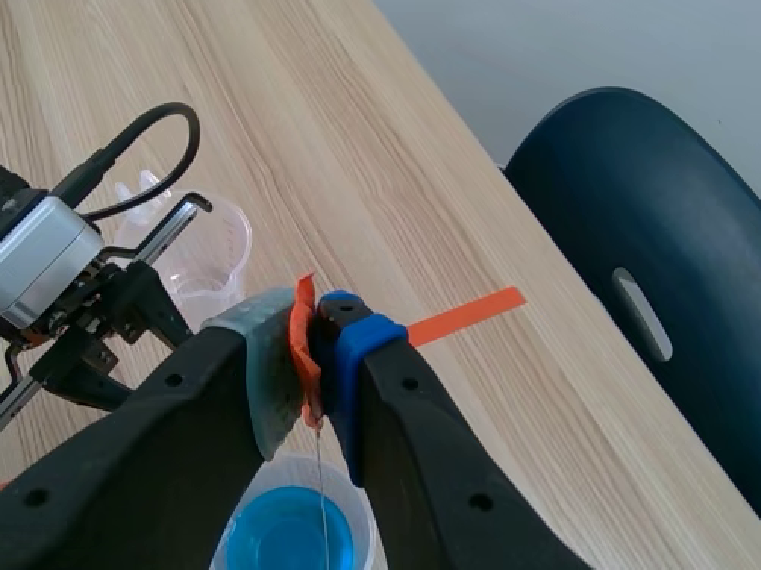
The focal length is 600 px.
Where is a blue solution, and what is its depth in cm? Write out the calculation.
Position in the image: (275, 544)
Edge pixels: (226, 554), (353, 554)
Span in the image = 353 - 226 = 127 px
Real span ≈ 8.1 cm
Depth = focal length * real span / span in the image = 600 * 8.1 / 127 = 38.3 cm
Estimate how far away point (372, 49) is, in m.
0.674
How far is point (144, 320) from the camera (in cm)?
28.8
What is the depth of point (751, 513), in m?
0.455
